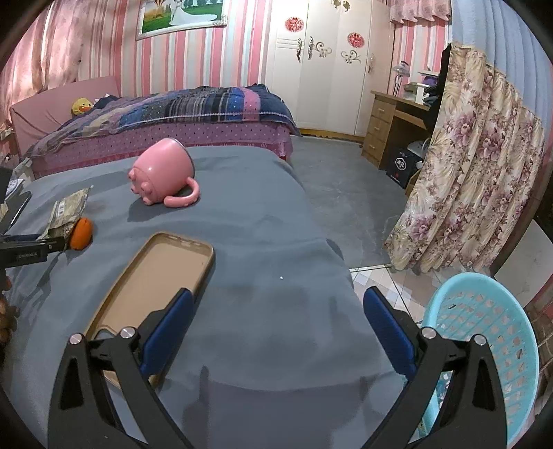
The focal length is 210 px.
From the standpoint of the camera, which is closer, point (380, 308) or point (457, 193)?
point (380, 308)

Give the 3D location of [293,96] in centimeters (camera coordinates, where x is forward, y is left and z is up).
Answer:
(211.0, -18.9, 149.1)

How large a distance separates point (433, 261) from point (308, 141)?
1885mm

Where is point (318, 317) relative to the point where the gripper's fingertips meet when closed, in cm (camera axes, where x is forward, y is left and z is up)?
(2.5, -3.2, -3.5)

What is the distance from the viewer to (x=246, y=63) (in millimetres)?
2231

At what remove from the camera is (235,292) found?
16.5 centimetres

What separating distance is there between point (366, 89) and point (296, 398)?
290.5 cm

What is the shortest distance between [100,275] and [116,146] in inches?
47.70

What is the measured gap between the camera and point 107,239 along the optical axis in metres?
0.19

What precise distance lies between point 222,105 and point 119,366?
3.827ft

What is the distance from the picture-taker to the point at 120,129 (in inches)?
34.37

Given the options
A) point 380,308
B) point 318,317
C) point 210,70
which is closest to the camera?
point 380,308

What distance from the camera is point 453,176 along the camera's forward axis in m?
0.50

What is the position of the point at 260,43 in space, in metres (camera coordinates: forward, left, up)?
(2.060, 0.224, 2.454)

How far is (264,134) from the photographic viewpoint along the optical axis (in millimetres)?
1048

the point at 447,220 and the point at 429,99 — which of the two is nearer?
the point at 447,220

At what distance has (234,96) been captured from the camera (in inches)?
39.80

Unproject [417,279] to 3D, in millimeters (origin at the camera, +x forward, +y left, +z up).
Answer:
(809, -650, -243)

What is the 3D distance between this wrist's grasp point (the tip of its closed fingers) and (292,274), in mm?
56

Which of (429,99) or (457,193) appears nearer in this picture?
(457,193)

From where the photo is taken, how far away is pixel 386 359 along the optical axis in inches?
4.97

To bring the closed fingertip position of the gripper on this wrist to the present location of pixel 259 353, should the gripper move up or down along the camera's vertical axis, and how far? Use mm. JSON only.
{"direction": "down", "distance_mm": 51}

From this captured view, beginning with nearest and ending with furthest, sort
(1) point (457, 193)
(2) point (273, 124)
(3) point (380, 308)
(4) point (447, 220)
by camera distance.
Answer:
1. (3) point (380, 308)
2. (1) point (457, 193)
3. (4) point (447, 220)
4. (2) point (273, 124)

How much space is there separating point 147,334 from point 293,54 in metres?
2.60

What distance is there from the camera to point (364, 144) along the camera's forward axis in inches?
80.47

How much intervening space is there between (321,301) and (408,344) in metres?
0.11

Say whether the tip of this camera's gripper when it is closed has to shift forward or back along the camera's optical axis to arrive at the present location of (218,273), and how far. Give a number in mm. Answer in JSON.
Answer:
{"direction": "forward", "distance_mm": 48}
